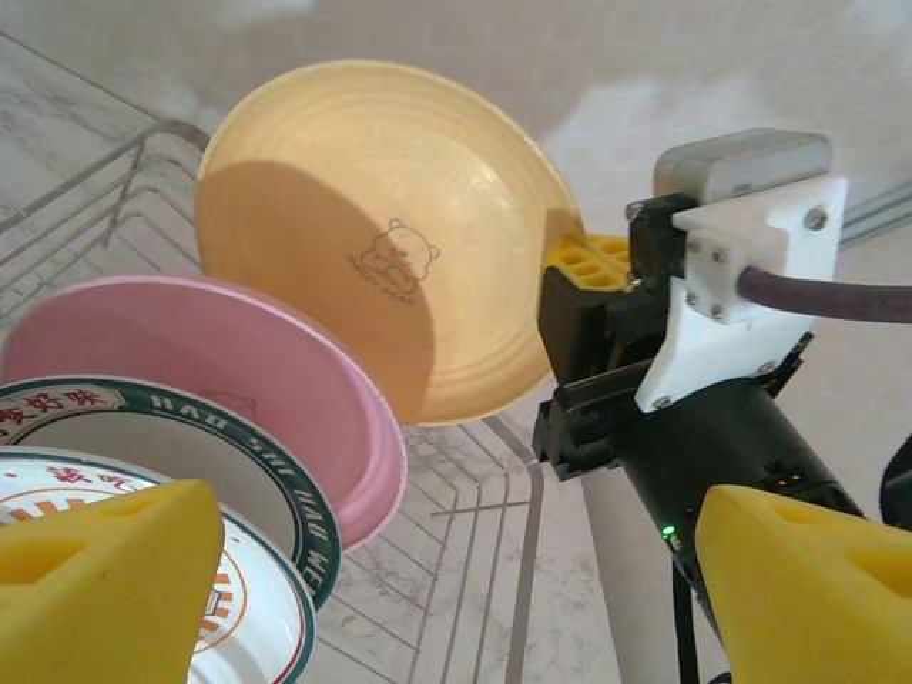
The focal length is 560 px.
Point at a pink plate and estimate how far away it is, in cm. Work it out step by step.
Pixel: (201, 335)
Edge pixels: (49, 297), (406, 472)
Size in pixels = √((406 − 49)² + (472 − 297)²) = 398 px
Real size ≈ 17.7 cm
Distance = focal length × real size ÷ size in pixels = 560 × 17.7 ÷ 398 = 24.9 cm
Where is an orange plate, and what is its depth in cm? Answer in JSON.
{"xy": [372, 195], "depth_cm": 27.9}
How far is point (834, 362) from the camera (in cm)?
66.1
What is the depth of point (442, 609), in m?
0.50
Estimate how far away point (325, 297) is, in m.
0.32
